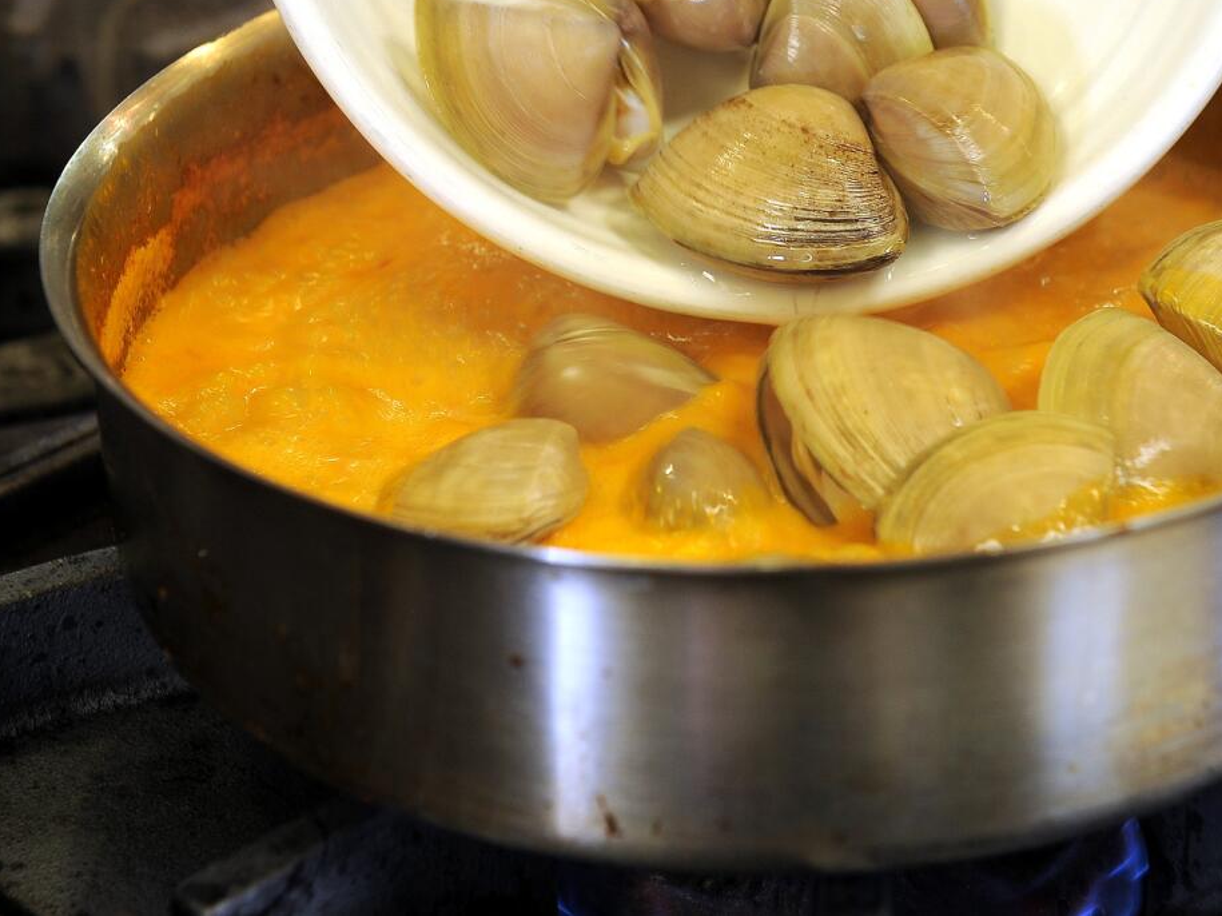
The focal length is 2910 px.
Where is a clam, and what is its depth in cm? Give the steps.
Location: (775, 186)
Edge pixels: (647, 168), (906, 212)
Span in pixels = √((906 − 647)² + (212 − 168)²) = 263 px
Actual span ≈ 5.0 cm
Depth = focal length × actual span / span in pixels = 2910 × 5.0 / 263 = 55.3 cm
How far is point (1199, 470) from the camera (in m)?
0.52
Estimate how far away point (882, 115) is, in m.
0.57
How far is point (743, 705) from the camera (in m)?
0.45
